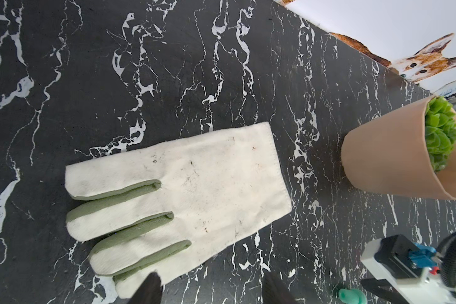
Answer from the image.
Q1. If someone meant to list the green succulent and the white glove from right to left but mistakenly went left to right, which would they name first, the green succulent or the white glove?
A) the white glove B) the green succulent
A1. A

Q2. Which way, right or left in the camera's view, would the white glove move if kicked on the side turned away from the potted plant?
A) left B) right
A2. B

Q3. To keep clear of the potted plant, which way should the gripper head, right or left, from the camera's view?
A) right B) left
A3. B

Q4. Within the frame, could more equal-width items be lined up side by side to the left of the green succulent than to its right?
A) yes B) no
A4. A

